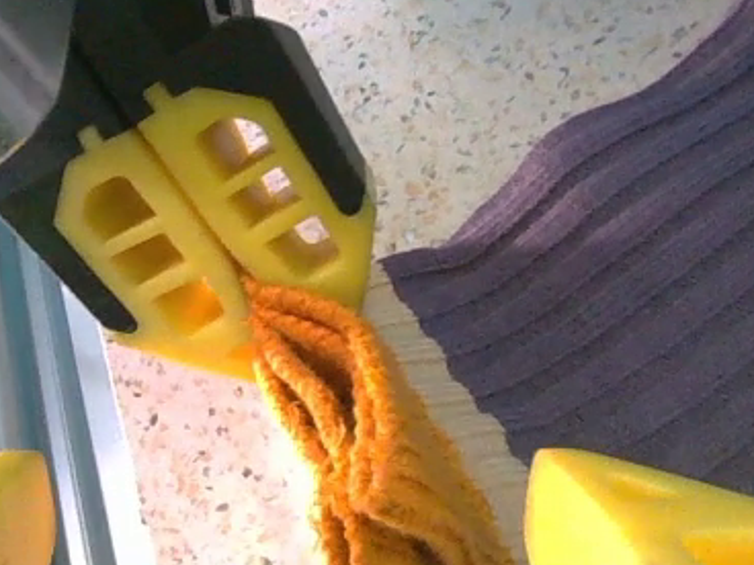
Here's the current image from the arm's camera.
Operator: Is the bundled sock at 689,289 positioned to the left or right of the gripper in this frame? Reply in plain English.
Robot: Pretty sure it's right.
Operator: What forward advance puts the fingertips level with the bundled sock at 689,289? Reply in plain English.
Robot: The bundled sock at 689,289: 6.9 centimeters.
